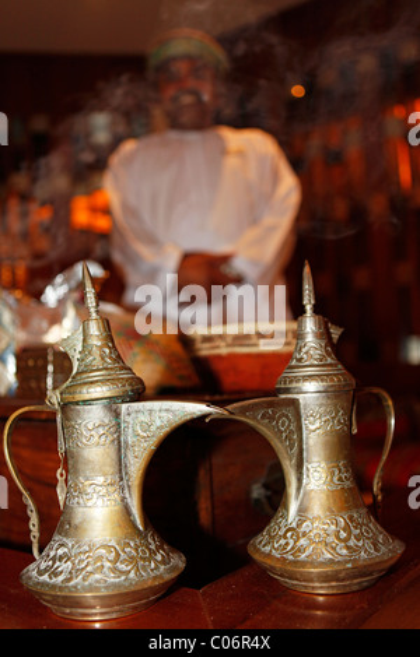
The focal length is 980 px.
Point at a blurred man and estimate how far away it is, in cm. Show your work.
Pixel: (200, 186)
Edges: (181, 30), (212, 301)
Size in the image = sqrt((212 - 181)^2 + (301 - 30)^2) = 273 px
Real size ≈ 85.0 cm
Distance from the camera = focal length * real size / size in the image = 980 * 85.0 / 273 = 305.1 cm
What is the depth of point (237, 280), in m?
2.813
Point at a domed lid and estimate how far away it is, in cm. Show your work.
Pixel: (97, 361)
Edges: (84, 264), (104, 399)
Size in the image = sqrt((104 - 84)^2 + (399 - 264)^2) = 136 px
Real size ≈ 11.0 cm
Distance from the camera = focal length * real size / size in the image = 980 * 11.0 / 136 = 79.3 cm
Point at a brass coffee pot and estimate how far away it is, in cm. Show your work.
Pixel: (319, 470)
Edges: (305, 263), (328, 593)
Size in the image = sqrt((328 - 305)^2 + (593 - 263)^2) = 331 px
Real size ≈ 27.7 cm
Distance from the camera = focal length * real size / size in the image = 980 * 27.7 / 331 = 82.0 cm
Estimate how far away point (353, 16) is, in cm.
348.2
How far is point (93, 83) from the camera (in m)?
3.456
